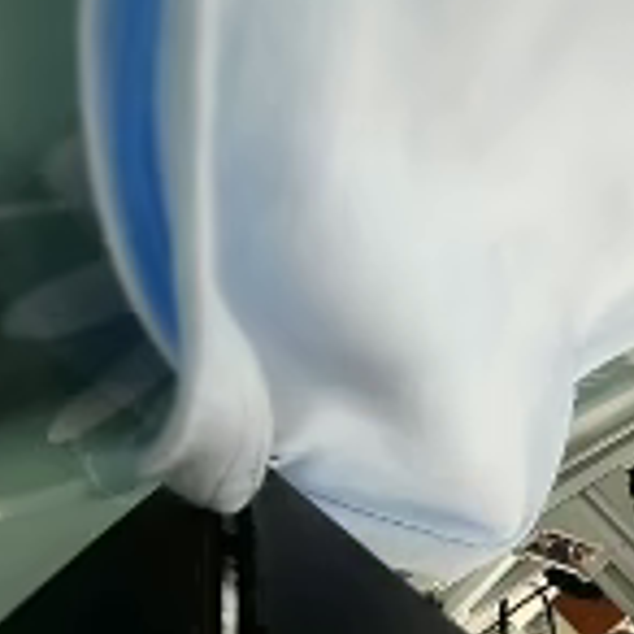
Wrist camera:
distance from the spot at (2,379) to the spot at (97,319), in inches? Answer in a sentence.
A string stretched from the spot at (2,379) to the spot at (97,319) would measure 0.5 in.
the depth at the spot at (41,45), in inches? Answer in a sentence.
The camera sees the spot at (41,45) at a depth of 3.4 in.
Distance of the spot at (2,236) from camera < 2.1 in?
no
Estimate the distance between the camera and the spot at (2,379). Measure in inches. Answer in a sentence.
Relative to the camera, the spot at (2,379) sits at a depth of 4.5 in.
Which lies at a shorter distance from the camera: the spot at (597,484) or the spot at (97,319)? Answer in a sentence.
Measured from the camera, the closer of the spot at (597,484) and the spot at (97,319) is the spot at (97,319).
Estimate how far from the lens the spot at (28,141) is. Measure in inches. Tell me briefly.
The spot at (28,141) is at a depth of 3.6 in.
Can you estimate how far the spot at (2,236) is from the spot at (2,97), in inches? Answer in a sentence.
Taking depth into account, the spot at (2,97) and the spot at (2,236) are 0.7 in apart.
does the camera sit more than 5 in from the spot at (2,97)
no
